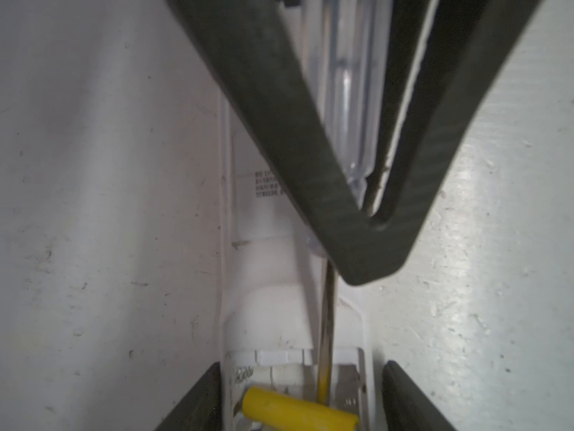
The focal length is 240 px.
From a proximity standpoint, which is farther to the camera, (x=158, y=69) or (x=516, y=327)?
(x=158, y=69)

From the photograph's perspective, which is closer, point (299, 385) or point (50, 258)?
point (299, 385)

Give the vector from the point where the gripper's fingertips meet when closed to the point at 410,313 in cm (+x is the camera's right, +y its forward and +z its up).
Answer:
(4.5, 0.3, 2.1)

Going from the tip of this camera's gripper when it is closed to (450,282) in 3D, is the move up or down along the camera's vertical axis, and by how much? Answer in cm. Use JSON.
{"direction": "up", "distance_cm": 3.3}

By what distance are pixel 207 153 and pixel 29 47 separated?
0.398 feet

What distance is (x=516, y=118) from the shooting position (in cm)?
9.8

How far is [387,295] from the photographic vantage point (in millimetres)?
95

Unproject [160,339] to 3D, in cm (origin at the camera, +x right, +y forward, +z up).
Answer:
(-5.7, 10.8, -5.3)

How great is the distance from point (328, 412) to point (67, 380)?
0.12 m

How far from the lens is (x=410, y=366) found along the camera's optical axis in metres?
0.09

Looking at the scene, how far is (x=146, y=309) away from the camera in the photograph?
112 mm

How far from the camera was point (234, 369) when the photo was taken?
0.09 metres

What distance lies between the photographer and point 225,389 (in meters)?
0.09

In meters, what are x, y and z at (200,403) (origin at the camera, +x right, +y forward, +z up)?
(-0.025, 0.067, -0.051)

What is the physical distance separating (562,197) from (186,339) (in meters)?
0.17

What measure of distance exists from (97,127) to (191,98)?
5.1 centimetres

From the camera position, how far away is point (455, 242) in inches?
3.70

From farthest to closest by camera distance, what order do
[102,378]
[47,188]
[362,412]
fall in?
[47,188] → [102,378] → [362,412]

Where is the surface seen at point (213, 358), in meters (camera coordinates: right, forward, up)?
(-0.032, 0.103, -0.059)

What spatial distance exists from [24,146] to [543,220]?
0.802 ft

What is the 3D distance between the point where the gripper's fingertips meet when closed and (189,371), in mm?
49

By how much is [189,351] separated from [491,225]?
13.6 centimetres

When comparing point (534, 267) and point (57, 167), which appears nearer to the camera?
point (534, 267)

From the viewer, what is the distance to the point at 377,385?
0.296ft

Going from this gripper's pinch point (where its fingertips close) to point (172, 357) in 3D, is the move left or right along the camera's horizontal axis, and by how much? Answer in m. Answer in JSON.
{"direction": "left", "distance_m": 0.055}

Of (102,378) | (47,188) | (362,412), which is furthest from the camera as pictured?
(47,188)

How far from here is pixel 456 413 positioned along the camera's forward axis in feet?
0.28
